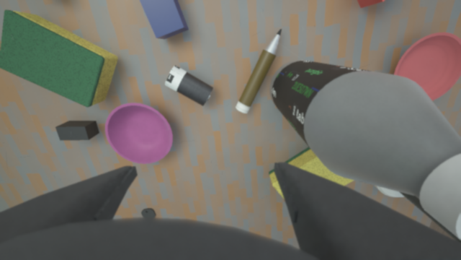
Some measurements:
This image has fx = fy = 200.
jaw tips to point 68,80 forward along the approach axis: 0.143 meters
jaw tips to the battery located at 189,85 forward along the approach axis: 0.151 meters
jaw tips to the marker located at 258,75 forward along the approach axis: 0.159 meters
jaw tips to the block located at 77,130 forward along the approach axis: 0.154 meters
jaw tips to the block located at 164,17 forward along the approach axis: 0.149 meters
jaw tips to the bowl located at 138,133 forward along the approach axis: 0.172 meters
